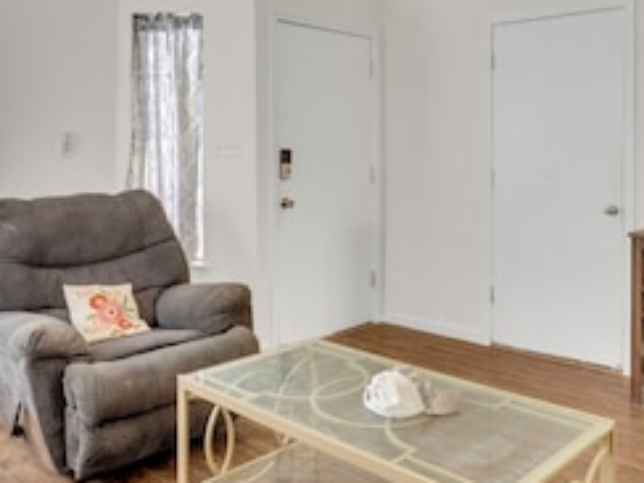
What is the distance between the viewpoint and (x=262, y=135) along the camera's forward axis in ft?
12.2

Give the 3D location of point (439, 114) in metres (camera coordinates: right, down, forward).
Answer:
(0.75, -0.83, 4.20)

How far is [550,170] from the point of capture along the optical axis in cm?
374

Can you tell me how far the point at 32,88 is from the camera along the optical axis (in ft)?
11.7

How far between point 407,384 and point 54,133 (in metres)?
2.55

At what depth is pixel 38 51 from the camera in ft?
11.6

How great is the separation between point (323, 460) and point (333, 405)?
1.64 feet

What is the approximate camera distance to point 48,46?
11.7ft

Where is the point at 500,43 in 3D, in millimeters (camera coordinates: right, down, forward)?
(1059, -1193, 3842)

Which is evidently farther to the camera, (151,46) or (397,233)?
(397,233)

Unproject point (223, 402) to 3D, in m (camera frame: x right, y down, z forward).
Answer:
(-0.30, 0.47, 2.15)

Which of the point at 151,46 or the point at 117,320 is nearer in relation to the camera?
the point at 117,320

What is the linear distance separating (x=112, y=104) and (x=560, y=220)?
2628 mm

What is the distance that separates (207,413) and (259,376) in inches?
21.4

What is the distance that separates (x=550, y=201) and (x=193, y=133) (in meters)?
2.08

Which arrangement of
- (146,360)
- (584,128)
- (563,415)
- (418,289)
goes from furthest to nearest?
(418,289), (584,128), (146,360), (563,415)

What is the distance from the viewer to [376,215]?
455 cm

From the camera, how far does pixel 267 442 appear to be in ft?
9.39

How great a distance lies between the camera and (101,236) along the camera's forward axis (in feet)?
10.5

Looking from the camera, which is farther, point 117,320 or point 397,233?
point 397,233

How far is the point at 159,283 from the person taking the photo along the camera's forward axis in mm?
3286

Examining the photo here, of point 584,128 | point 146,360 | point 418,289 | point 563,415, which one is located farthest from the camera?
point 418,289

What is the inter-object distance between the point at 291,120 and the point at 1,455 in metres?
2.18
